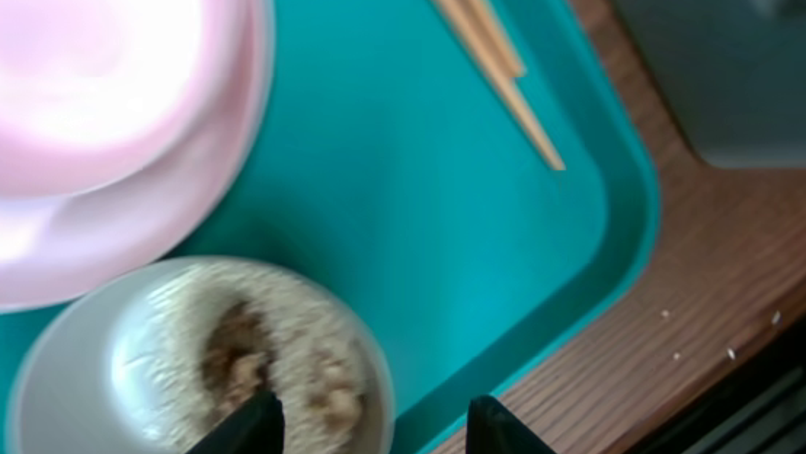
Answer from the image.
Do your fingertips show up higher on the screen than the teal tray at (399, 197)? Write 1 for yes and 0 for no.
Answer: 0
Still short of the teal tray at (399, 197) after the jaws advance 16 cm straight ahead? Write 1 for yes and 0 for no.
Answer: 0
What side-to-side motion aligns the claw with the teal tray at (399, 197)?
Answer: 1.0 cm right
